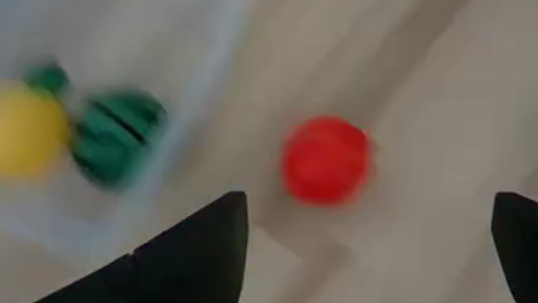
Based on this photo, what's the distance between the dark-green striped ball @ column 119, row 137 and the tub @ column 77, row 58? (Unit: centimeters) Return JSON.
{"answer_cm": 8.6}
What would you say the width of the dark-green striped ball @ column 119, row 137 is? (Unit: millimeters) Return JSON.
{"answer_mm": 44}
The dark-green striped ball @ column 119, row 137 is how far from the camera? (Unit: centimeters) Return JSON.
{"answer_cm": 27.2}
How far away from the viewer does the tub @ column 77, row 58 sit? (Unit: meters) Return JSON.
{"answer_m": 0.319}
